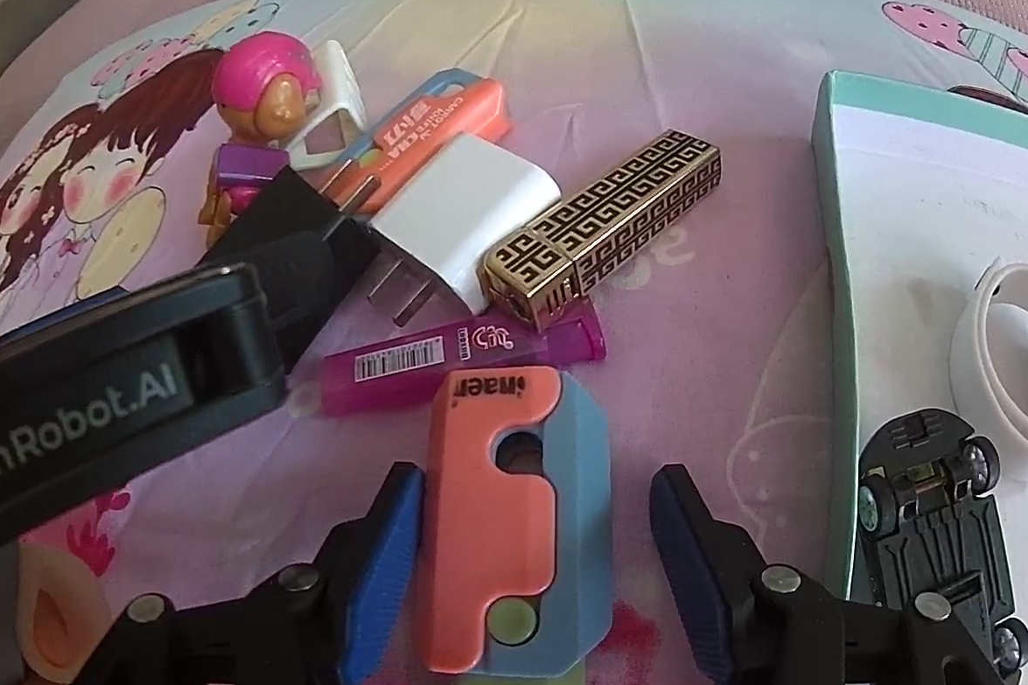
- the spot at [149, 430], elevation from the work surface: 3.3 in
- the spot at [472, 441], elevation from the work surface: 1.0 in
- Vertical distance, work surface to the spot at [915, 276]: 0.0 in
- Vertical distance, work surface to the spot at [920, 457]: 0.9 in
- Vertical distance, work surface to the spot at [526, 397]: 0.9 in
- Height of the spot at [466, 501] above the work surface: 0.9 in
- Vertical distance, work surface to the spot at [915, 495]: 1.0 in
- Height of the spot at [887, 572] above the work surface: 0.9 in
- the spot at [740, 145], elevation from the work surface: 0.0 in
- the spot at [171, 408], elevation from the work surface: 3.3 in
